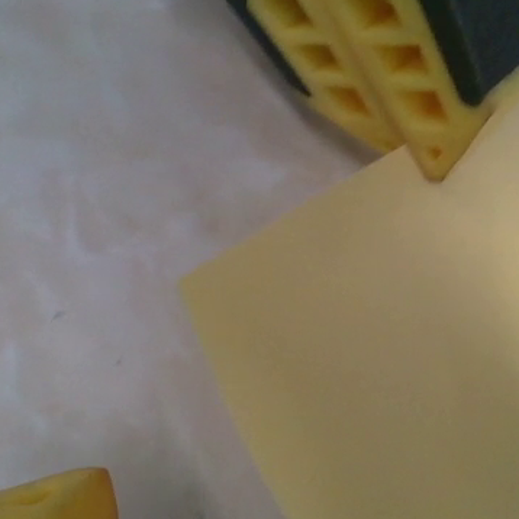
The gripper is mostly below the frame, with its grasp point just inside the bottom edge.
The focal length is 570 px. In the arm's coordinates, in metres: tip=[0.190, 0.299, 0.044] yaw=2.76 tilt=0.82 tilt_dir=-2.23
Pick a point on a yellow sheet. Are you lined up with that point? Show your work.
Yellow sheet: pixel (421, 342)
Spot straight below the gripper: (275, 493)
Gap right in the picture ≈ 0.037 m
Gap up in the picture ≈ 0.036 m
Picture right, in the arm's axes = (cos(yaw), sin(yaw)) = (cos(2.76), sin(2.76)) = (-0.928, 0.372)
Picture up, in the arm's axes = (-sin(yaw), cos(yaw)) = (-0.372, -0.928)
Move = gap right * picture right + gap up * picture up = 0.037 * (-0.928, 0.372) + 0.036 * (-0.372, -0.928) = (-0.048, -0.020) m
Goal = tip + move = (0.190, 0.299) + (-0.048, -0.020) = (0.142, 0.279) m
Length of the move = sqrt((-0.048)^2 + (-0.020)^2) = 0.052 m
Lined up (within 0.02 m)? 0.052 >= 0.02, so no
